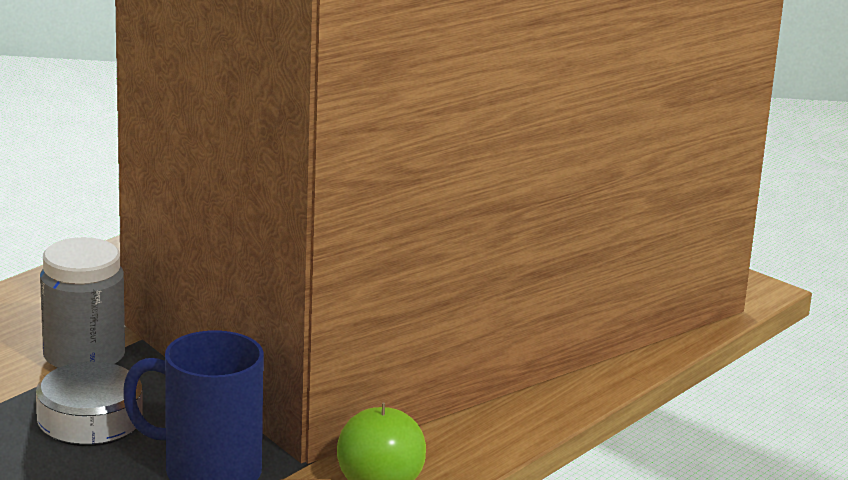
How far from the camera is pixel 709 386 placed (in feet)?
10.164

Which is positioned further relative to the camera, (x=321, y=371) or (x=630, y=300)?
(x=630, y=300)

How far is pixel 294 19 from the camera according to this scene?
1481 millimetres

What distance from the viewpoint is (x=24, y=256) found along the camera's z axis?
339.2 centimetres

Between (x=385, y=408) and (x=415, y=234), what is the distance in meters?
0.138

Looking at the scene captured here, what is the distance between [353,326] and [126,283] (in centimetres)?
28.9

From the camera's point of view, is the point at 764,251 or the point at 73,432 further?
the point at 764,251

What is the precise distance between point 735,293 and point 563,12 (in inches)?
15.62

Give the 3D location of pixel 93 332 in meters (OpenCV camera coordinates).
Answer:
(-0.278, 0.078, 1.714)

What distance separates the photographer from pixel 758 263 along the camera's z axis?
11.481ft

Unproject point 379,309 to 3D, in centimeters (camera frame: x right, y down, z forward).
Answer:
(-3.5, 5.5, 160.6)

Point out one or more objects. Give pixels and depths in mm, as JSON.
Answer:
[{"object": "can", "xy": [85, 404], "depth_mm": 1620}, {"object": "mug", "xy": [207, 406], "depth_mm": 1540}]

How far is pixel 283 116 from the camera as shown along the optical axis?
1523 millimetres

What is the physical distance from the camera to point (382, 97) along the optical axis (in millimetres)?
1526

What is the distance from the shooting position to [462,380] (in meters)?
1.696

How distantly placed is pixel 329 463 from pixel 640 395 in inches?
11.58

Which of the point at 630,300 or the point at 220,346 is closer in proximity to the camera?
the point at 220,346

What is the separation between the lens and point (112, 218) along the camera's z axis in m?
3.543
